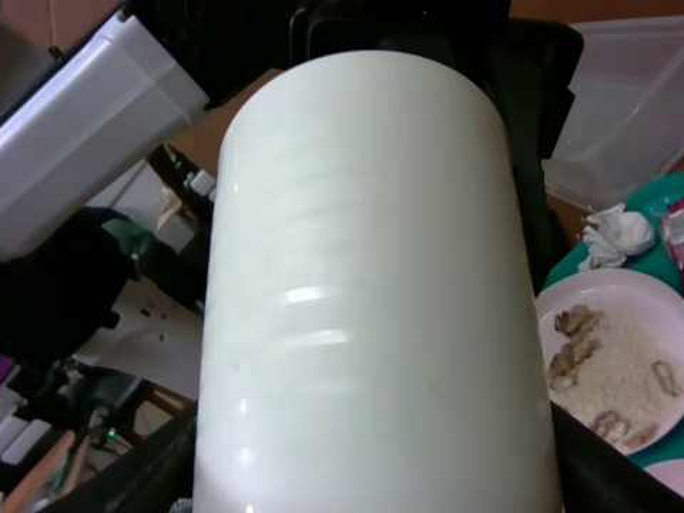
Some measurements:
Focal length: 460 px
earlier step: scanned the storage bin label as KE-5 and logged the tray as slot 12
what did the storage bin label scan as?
KE-5

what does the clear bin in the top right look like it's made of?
clear plastic

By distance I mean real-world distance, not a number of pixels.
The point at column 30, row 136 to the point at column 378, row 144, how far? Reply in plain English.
I get 9.3 inches.

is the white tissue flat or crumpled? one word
crumpled

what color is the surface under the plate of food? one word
teal

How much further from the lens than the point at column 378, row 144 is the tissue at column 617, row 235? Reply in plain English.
Depth difference is 14.5 inches.

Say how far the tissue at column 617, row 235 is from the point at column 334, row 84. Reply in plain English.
18.0 inches or so.

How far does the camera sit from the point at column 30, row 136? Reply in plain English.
I'd say 9.4 inches.

